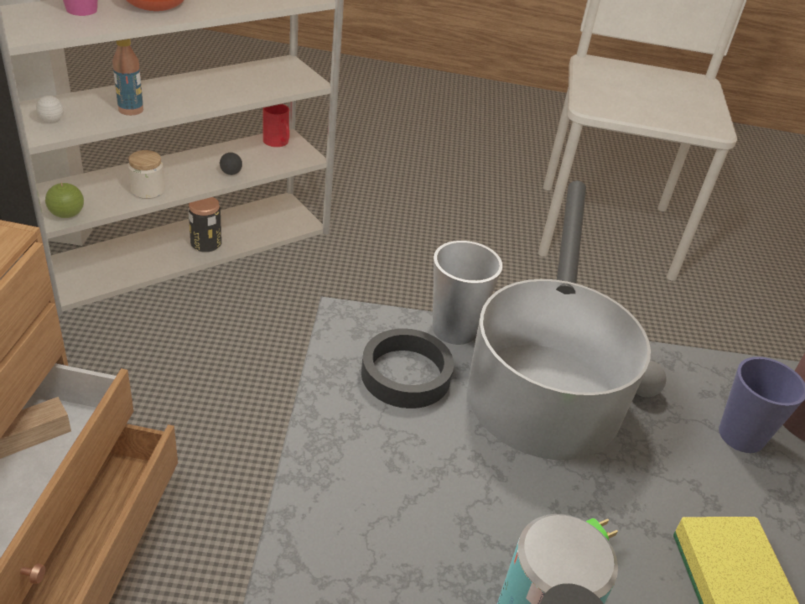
Looking through the camera, the surface at x=435, y=503 is about 76 centimetres away.
Measured from the camera, the farther of the surface at x=125, y=418 and the cup near x=461, y=294 is the surface at x=125, y=418.
In camera coordinates, the pot near x=558, y=355 has a depth of 93 centimetres.
The pot near x=558, y=355 lies at a distance from the surface at x=125, y=418 of about 85 centimetres.
